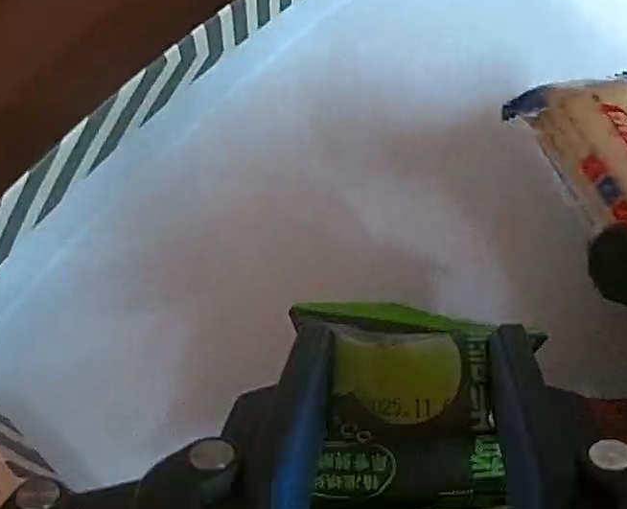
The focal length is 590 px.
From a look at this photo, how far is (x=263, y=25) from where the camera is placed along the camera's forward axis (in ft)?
0.608

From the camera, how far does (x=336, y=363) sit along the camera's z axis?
122mm

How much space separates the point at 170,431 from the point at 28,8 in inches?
7.38

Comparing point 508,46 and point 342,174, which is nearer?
point 342,174

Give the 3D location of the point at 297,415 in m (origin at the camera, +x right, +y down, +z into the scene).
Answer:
(-0.003, 0.026, 0.094)

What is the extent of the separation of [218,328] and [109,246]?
0.042 meters

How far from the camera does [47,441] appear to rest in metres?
0.147

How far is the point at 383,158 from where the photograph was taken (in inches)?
7.36

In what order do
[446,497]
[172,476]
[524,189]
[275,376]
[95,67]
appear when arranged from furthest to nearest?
[95,67] → [524,189] → [275,376] → [446,497] → [172,476]

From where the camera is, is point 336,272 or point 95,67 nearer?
point 336,272

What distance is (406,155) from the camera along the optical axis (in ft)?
0.616

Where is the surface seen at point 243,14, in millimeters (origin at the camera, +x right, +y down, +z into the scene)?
(-24, -74, 174)

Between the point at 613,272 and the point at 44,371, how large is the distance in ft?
0.501

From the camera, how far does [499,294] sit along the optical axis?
0.168m

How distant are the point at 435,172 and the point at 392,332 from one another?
2.90 inches

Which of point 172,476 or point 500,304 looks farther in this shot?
point 500,304

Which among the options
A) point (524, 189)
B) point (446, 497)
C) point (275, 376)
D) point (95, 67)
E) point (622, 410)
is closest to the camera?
point (446, 497)

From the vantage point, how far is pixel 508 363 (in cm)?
10.4

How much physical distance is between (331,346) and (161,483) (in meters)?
0.051

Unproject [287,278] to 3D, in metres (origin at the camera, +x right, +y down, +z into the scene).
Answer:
(-0.008, 0.007, 0.170)

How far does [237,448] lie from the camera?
0.086 metres

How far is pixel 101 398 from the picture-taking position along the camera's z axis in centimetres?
15.3

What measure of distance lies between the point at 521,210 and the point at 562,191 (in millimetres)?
18
